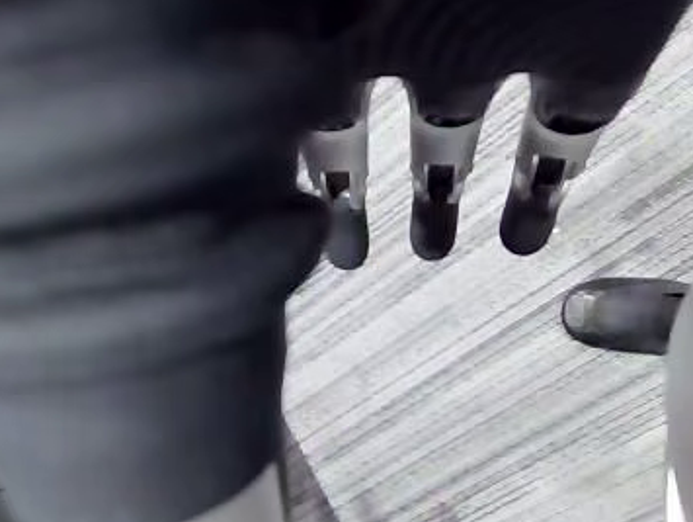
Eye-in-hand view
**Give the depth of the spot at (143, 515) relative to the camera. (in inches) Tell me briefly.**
Along the camera's viewing axis, the spot at (143, 515) is 2.5 inches out.

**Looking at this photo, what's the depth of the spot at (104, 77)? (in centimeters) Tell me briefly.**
From the lens, the spot at (104, 77) is about 4.8 centimeters away.

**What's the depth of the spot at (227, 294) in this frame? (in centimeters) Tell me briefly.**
Looking through the camera, the spot at (227, 294) is about 5.9 centimeters away.

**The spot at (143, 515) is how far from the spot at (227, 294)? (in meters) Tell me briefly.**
Between the spot at (227, 294) and the spot at (143, 515), the distance is 0.027 meters.

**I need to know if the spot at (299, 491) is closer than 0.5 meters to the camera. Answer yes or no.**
no

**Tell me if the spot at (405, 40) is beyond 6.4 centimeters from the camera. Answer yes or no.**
yes

